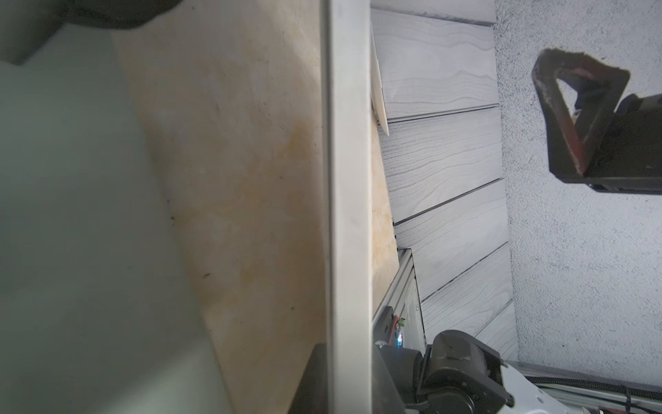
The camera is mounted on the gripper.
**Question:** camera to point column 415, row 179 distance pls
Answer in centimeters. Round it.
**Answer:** 51

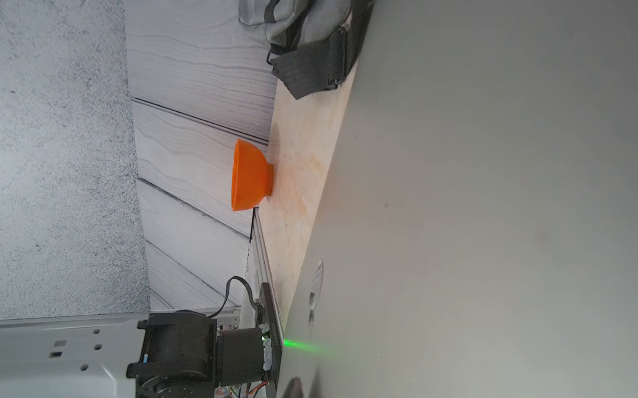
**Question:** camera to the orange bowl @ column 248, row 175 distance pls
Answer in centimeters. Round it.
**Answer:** 43

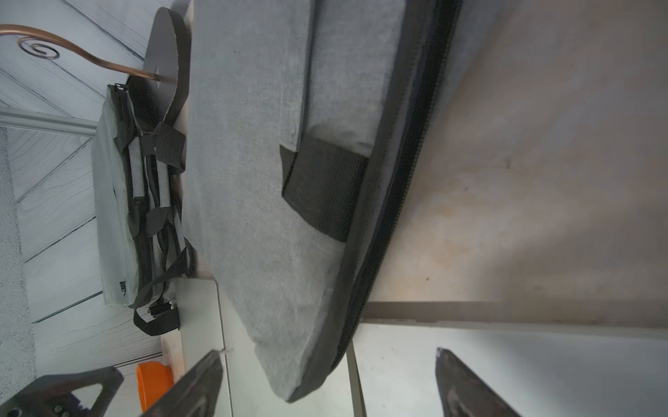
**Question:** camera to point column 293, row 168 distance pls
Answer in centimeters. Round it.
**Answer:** 13

